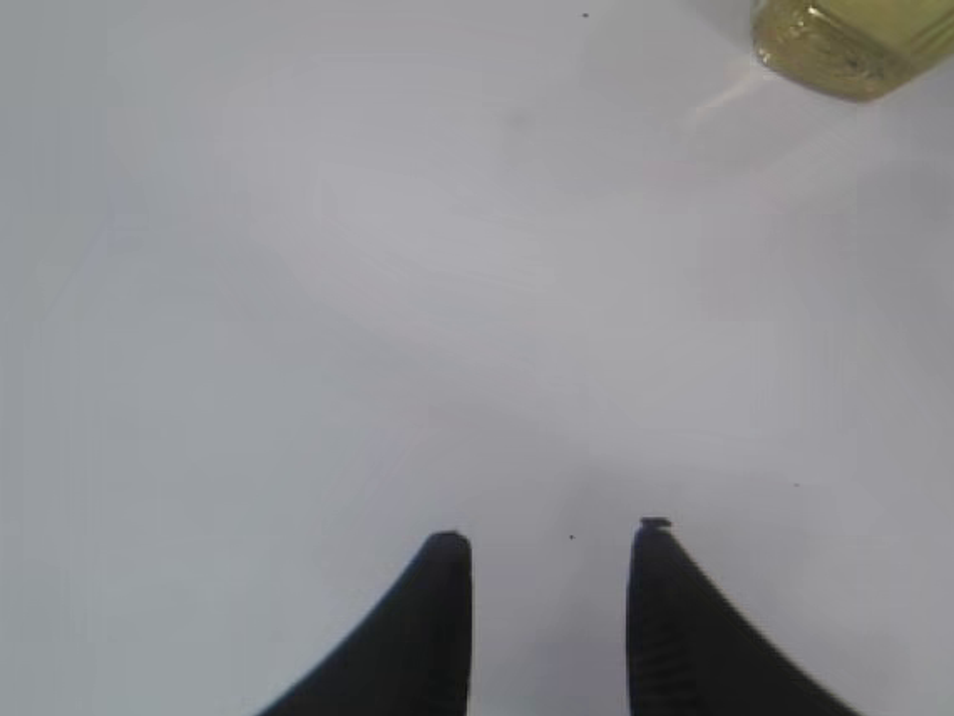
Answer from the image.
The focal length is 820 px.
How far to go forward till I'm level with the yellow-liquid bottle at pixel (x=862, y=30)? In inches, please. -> 7.2 in.
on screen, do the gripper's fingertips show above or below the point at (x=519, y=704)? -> Above.
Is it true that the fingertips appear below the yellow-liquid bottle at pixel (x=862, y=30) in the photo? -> Yes.
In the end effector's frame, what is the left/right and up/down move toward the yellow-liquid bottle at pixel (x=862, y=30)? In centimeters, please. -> Right: 10.0 cm, up: 8.0 cm.
